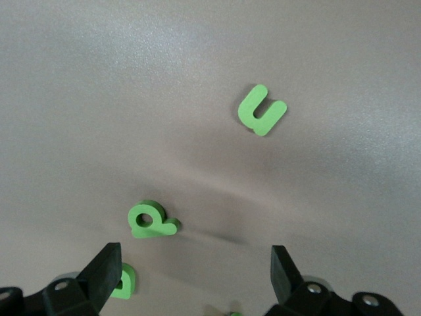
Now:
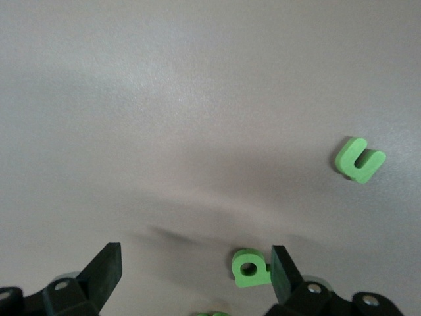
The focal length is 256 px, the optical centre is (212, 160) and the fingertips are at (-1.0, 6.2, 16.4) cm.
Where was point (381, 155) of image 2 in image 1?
[282, 105]
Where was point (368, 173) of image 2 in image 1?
[267, 124]
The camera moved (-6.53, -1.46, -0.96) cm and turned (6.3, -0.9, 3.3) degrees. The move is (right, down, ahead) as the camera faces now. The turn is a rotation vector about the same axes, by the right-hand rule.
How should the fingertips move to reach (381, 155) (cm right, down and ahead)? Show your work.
Match in image 1: (282, 105)
Lens distortion: small
Corrected for the turn = (282, 105) rotated by (-6.3, 0.9, -3.3) degrees = (283, 130)
Parallax in x = 283 - 381 = -98 px
Pixels from centre = 283 - 212 = 71 px
Depth = (focal length × move right - pixels from centre × move ahead) / parallax = (256 × (-6.53) - 71 × (-0.96)) / (-98) = (-1671.68 - (-68.16)) / (-98) = -1603.52 / (-98) = 16.4 cm
Right of the camera = (x - centre x) × depth / focal length = (381 - 212) × 16.4 / 256 = 10.8 cm
Down from the camera = (y - centre y) × depth / focal length = (155 - 160) × 16.4 / 256 = -0.3 cm
Offset = (right, down, depth) - fingertips = (10.8, -0.3, 16.4) - (-1.0, 6.2, 16.4) = (11.8, -6.5, 0.0) cm
Is that point where the fingertips would close? no
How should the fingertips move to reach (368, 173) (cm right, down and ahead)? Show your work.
Match in image 1: (267, 124)
Lens distortion: small
Corrected for the turn = (267, 124) rotated by (-6.3, 0.9, -3.3) degrees = (269, 149)
Parallax in x = 269 - 368 = -99 px
Pixels from centre = 269 - 212 = 57 px
Depth = (focal length × move right - pixels from centre × move ahead) / parallax = (256 × (-6.53) - 57 × (-0.96)) / (-99) = (-1671.68 - (-54.72)) / (-99) = -1616.96 / (-99) = 16.3 cm
Right of the camera = (x - centre x) × depth / focal length = (368 - 212) × 16.3 / 256 = 9.9 cm
Down from the camera = (y - centre y) × depth / focal length = (173 - 160) × 16.3 / 256 = 0.8 cm
Offset = (right, down, depth) - fingertips = (9.9, 0.8, 16.3) - (-1.0, 6.2, 16.4) = (10.9, -5.4, -0.1) cm
Is that point where the fingertips would close? no
